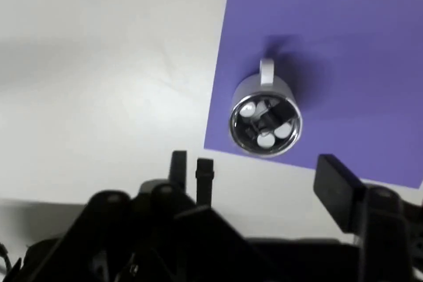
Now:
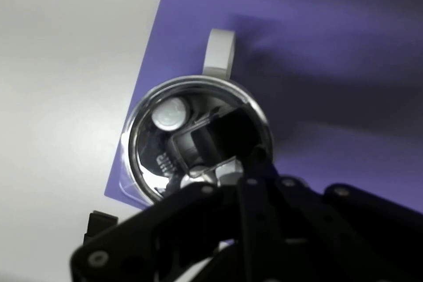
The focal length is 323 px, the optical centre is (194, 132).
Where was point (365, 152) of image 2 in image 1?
[356, 102]
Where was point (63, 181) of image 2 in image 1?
[177, 143]
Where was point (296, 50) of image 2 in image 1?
[309, 49]
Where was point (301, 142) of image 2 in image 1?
[317, 102]
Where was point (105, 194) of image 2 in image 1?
[204, 147]
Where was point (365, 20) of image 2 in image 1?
[349, 26]
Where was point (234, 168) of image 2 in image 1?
[283, 129]
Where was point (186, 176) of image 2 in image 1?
[259, 136]
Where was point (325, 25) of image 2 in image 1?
[325, 32]
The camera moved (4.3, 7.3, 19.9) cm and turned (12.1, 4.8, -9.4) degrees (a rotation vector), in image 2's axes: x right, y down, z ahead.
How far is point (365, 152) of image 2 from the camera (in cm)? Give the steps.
Same point in image 1: (356, 102)
Lens distortion: small
Without the rotation = (356, 102) rotated by (-12.1, -4.8, 9.4) degrees = (322, 194)
Shift in x = 322 − 365 = -43 px
Pixels from centre = 322 − 194 = 128 px
Depth = (focal length × move right − pixels from centre × move ahead) / shift = (323 × 4.3 − 128 × 19.9) / (-43) = (1388.9 − 2547.2) / (-43) = -1158.3 / (-43) = 26.9 cm
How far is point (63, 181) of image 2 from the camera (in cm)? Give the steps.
Same point in image 1: (177, 143)
Lens distortion: small
Without the rotation = (177, 143) rotated by (-12.1, -4.8, 9.4) degrees = (141, 208)
Shift in x = 141 − 63 = 78 px
Pixels from centre = 141 − 194 = -53 px
Depth = (focal length × move right − pixels from centre × move ahead) / shift = (323 × 4.3 − (-53) × 19.9) / 78 = (1388.9 − (-1054.7)) / 78 = 2443.6 / 78 = 31.3 cm
